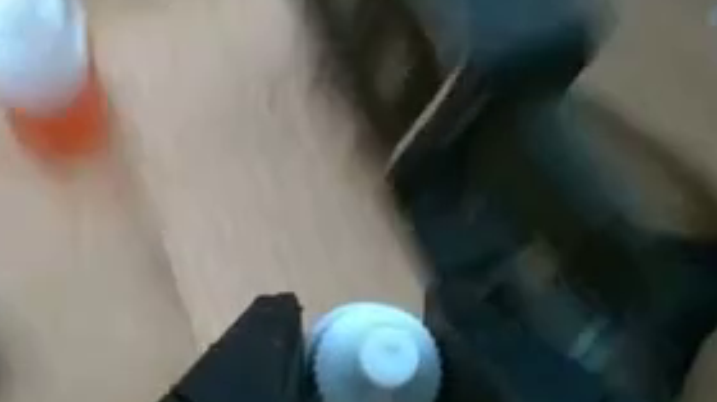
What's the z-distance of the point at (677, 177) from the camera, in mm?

486

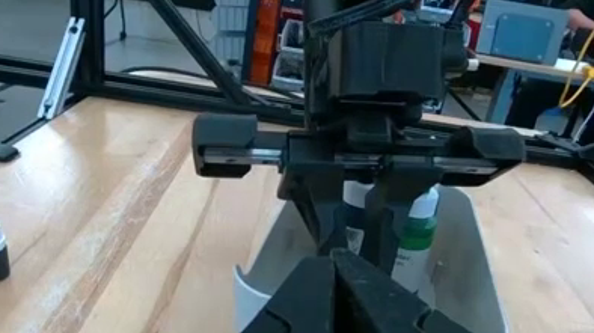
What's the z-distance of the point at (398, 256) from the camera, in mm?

323

